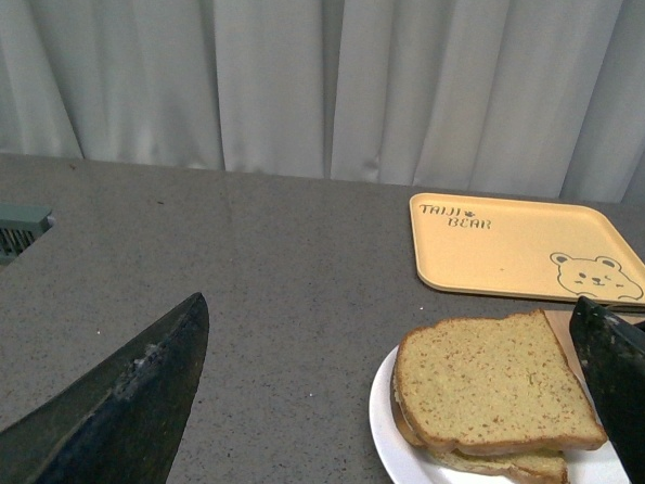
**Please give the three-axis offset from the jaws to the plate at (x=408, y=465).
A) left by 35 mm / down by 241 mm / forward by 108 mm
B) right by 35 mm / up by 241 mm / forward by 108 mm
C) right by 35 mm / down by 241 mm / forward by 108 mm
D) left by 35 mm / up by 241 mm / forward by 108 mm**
C

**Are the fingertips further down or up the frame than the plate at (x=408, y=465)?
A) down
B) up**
B

